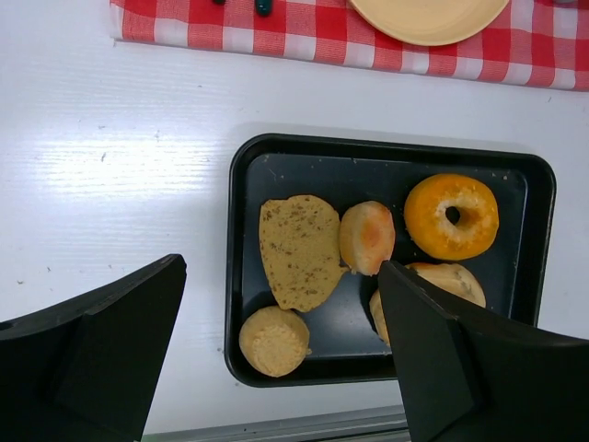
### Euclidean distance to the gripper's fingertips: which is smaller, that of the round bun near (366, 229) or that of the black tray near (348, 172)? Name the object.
round bun

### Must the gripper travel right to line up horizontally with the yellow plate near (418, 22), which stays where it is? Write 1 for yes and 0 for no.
1

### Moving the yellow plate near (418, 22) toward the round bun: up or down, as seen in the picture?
down

